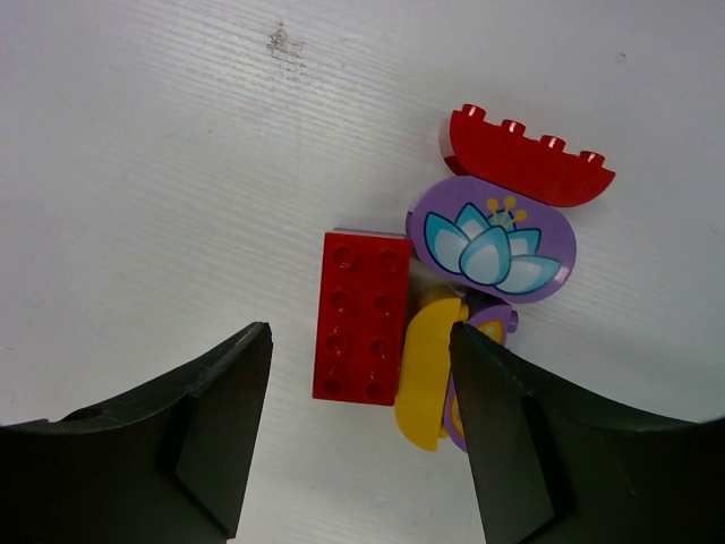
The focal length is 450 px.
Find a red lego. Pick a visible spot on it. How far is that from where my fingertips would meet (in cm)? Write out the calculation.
Where the fingertips would meet: at (358, 332), depth ≈ 14.9 cm
Red lego: at (366, 265), depth ≈ 15.9 cm
Ahead = object depth - fingertip depth = 15.9 - 14.9 = 1.0 cm
Right of the fingertips ≈ 0.3 cm
Down from the fingertips ≈ -2.2 cm
Straight-line distance = √(ahead² + right² + down²) = √(1.0² + 0.3² + (-2.2)²) = 2.4 cm
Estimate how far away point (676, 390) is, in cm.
20.1
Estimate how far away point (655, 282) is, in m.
0.20
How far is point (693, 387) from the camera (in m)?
0.20
